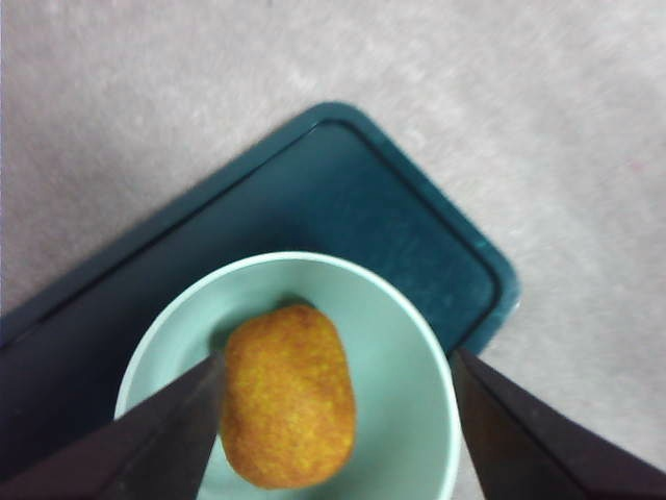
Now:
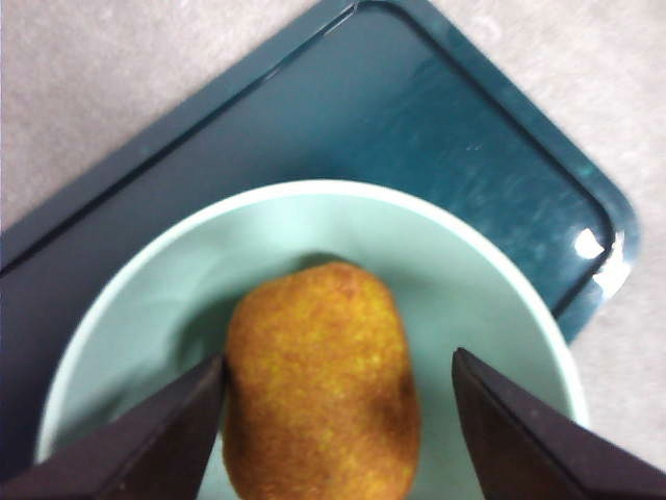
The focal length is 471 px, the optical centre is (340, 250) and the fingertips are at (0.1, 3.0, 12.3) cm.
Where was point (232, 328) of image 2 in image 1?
[229, 351]
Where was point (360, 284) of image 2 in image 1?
[314, 319]
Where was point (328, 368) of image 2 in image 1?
[294, 374]
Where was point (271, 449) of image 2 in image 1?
[258, 429]
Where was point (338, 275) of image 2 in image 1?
[299, 313]
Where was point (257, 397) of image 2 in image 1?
[247, 394]
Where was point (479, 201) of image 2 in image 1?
[406, 263]
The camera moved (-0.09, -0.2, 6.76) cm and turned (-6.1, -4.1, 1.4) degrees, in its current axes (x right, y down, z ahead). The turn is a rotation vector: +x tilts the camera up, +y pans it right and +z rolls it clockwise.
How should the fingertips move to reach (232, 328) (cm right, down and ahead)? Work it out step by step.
In image 1: (229, 351)
Lens distortion: small
With the camera's turn undone = (229, 351) rotated by (6.1, 4.1, -1.4) degrees = (267, 301)
Shift in x = 267 - 232 = 35 px
Pixels from centre = 267 - 340 = -73 px
Depth = (focal length * move right - pixels from centre * move ahead) / shift = (471 * (-0.09) - (-73) * 6.76) / 35 = (-42.39 - (-493.48)) / 35 = 451.09 / 35 = 12.9 cm
Right of the camera = (x - centre x) * depth / focal length = (232 - 340) * 12.9 / 471 = -3.0 cm
Down from the camera = (y - centre y) * depth / focal length = (328 - 250) * 12.9 / 471 = 2.1 cm
Offset = (right, down, depth) - fingertips = (-3.0, 2.1, 12.9) - (0.1, 3.0, 12.3) = (-3.1, -0.9, 0.6) cm
Between the fingers? maybe
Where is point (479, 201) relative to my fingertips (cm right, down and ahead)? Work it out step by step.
In image 1: (406, 263)
Lens distortion: small
With the camera's turn undone = (406, 263) rotated by (6.1, 4.1, -1.4) degrees = (441, 211)
Shift in x = 441 - 479 = -38 px
Pixels from centre = 441 - 340 = 101 px
Depth = (focal length * move right - pixels from centre * move ahead) / shift = (471 * (-0.09) - 101 * 6.76) / (-38) = (-42.39 - 682.76) / (-38) = -725.15 / (-38) = 19.1 cm
Right of the camera = (x - centre x) * depth / focal length = (479 - 340) * 19.1 / 471 = 5.6 cm
Down from the camera = (y - centre y) * depth / focal length = (201 - 250) * 19.1 / 471 = -2.0 cm
Offset = (right, down, depth) - fingertips = (5.6, -2.0, 19.1) - (0.1, 3.0, 12.3) = (5.5, -5.0, 6.8) cm
Between the fingers? no
